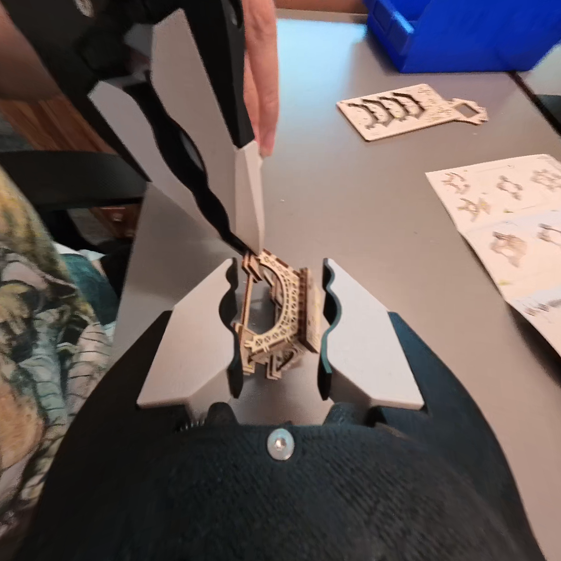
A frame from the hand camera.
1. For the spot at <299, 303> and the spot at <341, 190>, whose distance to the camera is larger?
The spot at <341, 190>.
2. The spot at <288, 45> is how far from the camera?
About 0.417m.
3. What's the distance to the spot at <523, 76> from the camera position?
About 0.425m.
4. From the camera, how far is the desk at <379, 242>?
About 0.253m.
